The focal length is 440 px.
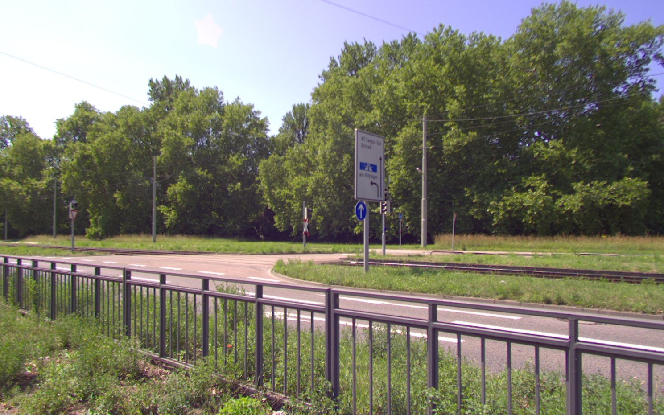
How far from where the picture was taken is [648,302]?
909 cm

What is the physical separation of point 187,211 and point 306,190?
24236 mm

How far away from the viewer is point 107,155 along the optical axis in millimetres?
66828

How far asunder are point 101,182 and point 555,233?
60328mm

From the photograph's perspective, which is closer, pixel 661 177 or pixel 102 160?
pixel 661 177

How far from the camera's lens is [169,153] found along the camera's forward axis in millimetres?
63223

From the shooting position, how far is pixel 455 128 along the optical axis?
41.6 meters

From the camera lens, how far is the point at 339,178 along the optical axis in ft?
165

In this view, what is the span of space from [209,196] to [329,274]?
201 feet

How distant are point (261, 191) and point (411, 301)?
52.6m

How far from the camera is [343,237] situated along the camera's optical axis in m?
61.5

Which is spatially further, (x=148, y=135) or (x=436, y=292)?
(x=148, y=135)

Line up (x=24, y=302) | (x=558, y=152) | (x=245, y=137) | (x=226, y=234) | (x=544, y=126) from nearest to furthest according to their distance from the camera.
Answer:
(x=24, y=302)
(x=558, y=152)
(x=544, y=126)
(x=226, y=234)
(x=245, y=137)

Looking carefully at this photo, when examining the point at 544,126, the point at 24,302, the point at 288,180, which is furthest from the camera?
the point at 288,180

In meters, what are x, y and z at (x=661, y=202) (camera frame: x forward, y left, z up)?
(41.92, -29.27, 0.40)

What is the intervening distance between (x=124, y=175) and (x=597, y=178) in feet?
198

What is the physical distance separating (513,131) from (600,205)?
36.1ft

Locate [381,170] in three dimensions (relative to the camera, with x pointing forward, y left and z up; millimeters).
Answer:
(14663, -1593, 1158)

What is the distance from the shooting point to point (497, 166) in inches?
1687

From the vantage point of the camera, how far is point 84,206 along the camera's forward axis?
65.0 m

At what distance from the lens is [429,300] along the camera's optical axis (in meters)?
11.2

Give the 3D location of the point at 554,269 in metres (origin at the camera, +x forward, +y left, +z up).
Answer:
(18.01, -8.66, -2.38)
